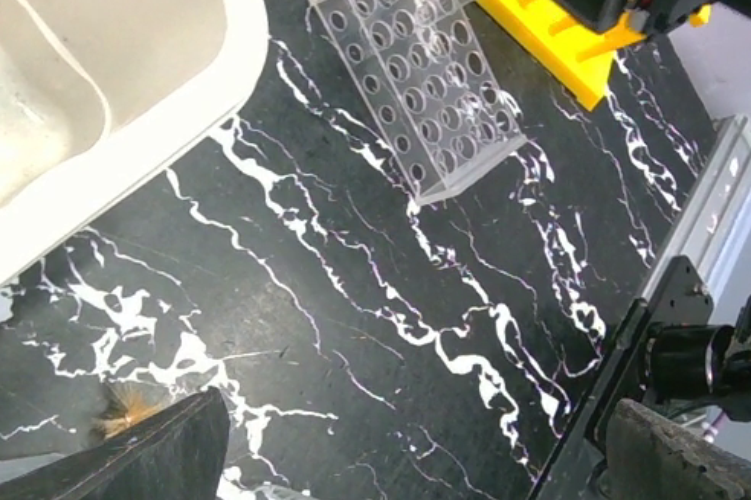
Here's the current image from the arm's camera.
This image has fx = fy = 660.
[request] If the gripper moves 0.4 m in the direction it points, is it still short of the white plastic tub near (8,76), or not?
[reply] No
[request] Where is the white plastic tub near (8,76) left-right relative to the gripper fingers, and how far? [metres] Digits only. Use signs: + is right.
[reply] -0.167
